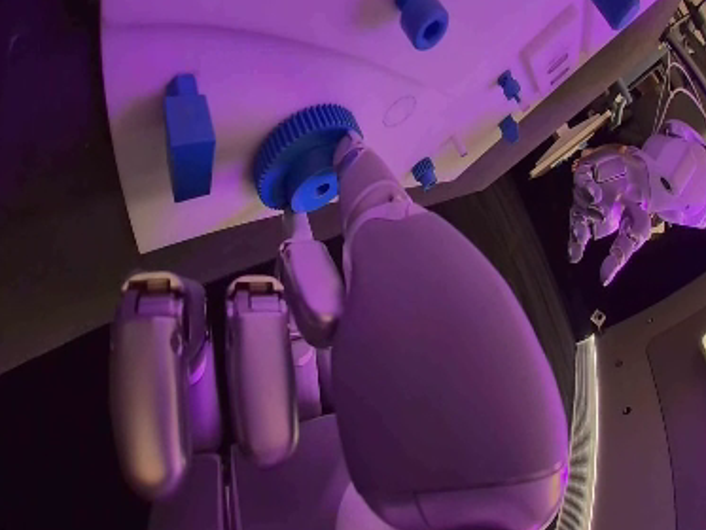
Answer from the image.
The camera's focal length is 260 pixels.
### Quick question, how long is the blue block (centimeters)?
3.2

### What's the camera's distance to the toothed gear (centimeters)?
11.1

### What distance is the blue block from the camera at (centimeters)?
5.5

